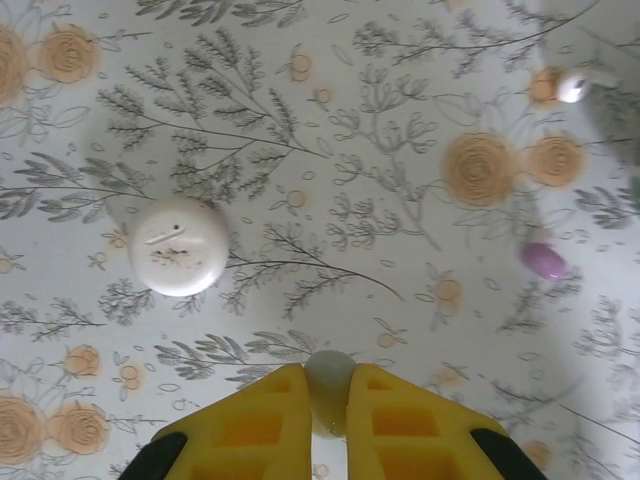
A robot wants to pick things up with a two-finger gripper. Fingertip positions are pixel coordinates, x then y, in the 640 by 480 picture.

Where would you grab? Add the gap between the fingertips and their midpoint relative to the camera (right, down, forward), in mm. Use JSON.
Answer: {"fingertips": [[169, 178], [201, 311]], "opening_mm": 71, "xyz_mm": [-71, 3, 201]}

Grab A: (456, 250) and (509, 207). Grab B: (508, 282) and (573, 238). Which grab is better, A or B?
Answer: B

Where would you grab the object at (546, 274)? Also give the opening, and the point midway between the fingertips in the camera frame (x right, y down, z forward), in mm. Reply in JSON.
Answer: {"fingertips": [[514, 282], [565, 238]], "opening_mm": 35, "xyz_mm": [114, 11, 204]}

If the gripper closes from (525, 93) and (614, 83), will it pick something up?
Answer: No

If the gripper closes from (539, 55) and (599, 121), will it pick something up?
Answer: Yes

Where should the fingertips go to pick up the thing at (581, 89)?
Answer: [[545, 34], [601, 132]]

